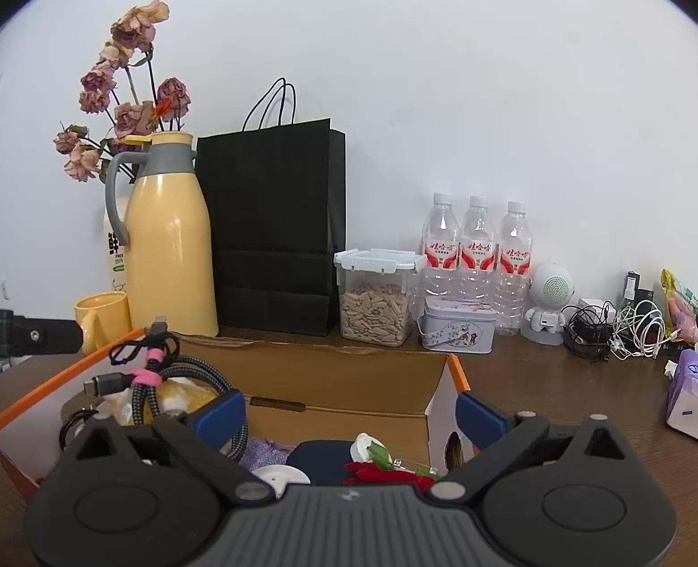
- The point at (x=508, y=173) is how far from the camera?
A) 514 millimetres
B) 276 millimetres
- A)
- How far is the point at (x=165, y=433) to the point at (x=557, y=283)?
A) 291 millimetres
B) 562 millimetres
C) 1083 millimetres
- B)
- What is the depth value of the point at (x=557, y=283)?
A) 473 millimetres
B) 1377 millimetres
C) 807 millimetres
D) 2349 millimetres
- A)
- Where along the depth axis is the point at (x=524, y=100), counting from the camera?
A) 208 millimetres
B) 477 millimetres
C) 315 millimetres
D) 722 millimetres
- B)
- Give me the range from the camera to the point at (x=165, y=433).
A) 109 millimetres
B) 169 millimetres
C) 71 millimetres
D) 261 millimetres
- C)
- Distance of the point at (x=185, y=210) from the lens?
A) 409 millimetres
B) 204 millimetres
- A)
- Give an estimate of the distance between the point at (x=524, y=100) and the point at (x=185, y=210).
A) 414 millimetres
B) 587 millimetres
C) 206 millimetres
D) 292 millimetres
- B)
